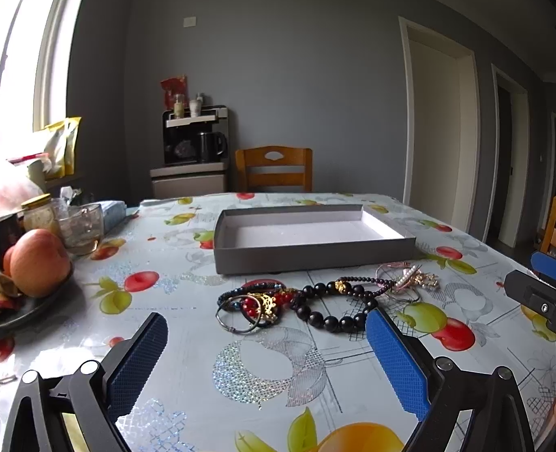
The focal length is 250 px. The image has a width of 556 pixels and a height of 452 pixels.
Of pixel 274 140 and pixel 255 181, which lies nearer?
pixel 255 181

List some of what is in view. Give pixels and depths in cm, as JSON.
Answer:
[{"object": "box", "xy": [308, 256], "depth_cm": 31.8}]

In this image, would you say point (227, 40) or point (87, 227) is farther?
point (227, 40)

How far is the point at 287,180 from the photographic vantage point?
1.379 m

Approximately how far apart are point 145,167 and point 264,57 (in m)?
1.073

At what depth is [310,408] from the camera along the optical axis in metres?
0.136

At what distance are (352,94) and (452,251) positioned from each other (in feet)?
4.854

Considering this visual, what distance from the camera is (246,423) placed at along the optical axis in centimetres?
12.4

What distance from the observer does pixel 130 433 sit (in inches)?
3.91

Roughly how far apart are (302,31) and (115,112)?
1327 mm

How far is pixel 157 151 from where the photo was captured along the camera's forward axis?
146.1 centimetres

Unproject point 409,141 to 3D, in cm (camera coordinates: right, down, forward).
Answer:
(99.5, -65.4, 162.9)

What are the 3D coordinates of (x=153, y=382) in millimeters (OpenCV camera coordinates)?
(-96, 121, 148)

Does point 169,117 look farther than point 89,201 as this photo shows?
Yes

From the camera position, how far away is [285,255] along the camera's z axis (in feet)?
1.027

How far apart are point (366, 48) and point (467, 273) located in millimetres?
1771

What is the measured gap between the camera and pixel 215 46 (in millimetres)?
1285

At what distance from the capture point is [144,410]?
0.121m
